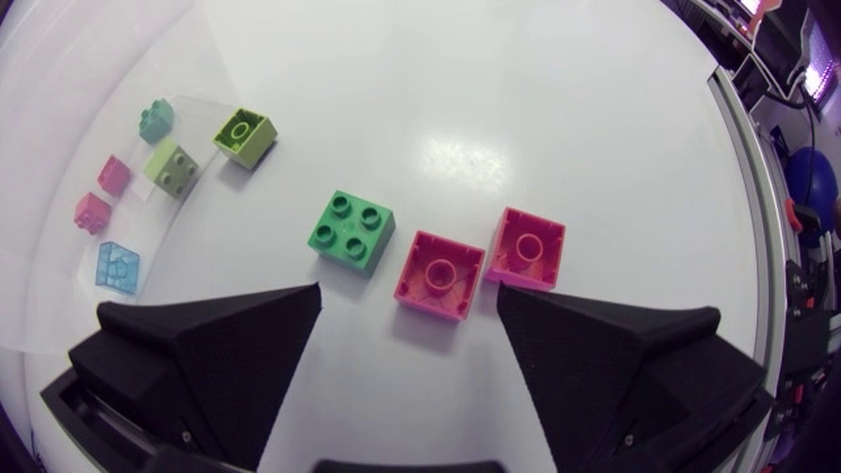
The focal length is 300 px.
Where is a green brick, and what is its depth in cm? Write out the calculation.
Pixel: (351, 230)
Edges: (338, 262), (367, 201)
Span in the image = sqrt((367 - 338)^2 + (262 - 201)^2) = 68 px
Real span ≈ 3.2 cm
Distance = focal length * real span / span in the image = 300 * 3.2 / 68 = 14.1 cm
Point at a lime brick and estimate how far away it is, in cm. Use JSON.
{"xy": [246, 135], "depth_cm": 16.6}
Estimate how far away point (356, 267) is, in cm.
13.2
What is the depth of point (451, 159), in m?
0.172
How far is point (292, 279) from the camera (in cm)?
14.8
